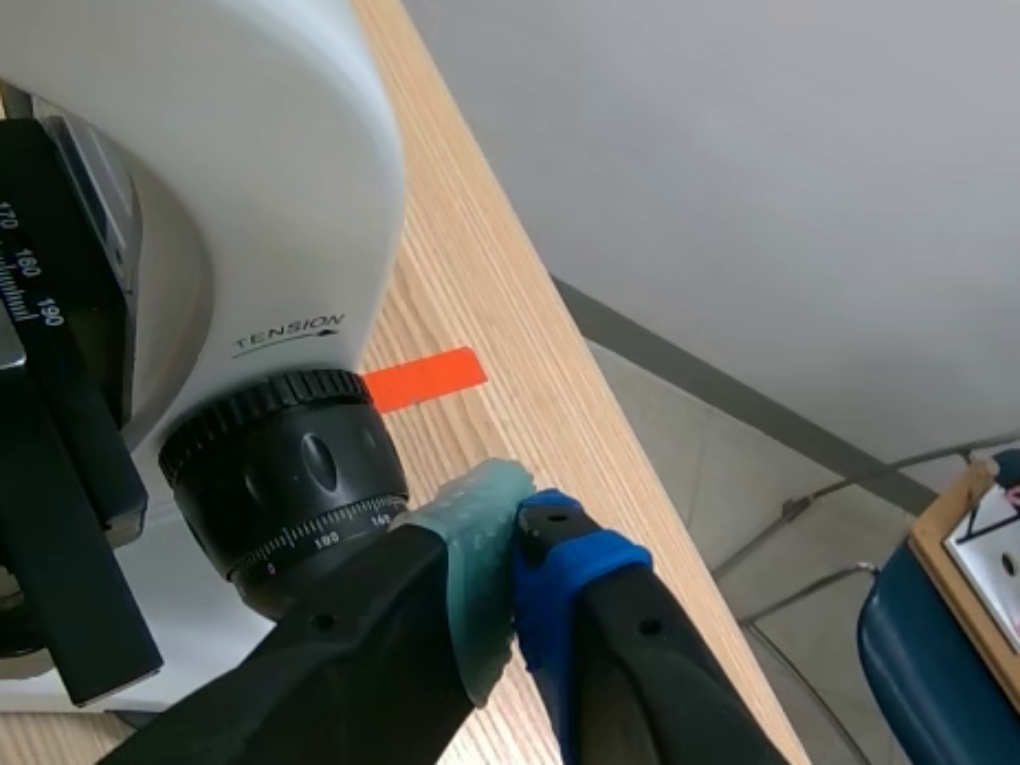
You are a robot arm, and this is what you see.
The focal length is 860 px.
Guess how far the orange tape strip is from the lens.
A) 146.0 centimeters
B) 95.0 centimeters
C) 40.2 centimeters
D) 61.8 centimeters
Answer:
C) 40.2 centimeters
